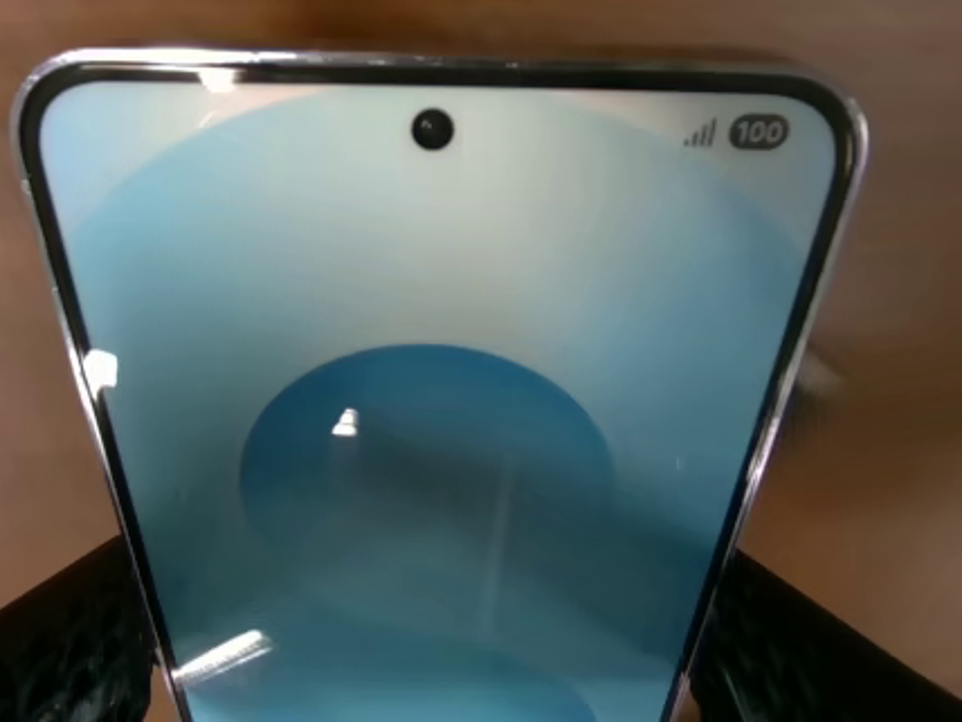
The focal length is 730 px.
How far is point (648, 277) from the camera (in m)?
0.070
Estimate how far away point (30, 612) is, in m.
0.069
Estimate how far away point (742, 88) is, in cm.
6.3
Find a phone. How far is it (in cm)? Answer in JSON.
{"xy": [439, 273], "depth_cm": 7.0}
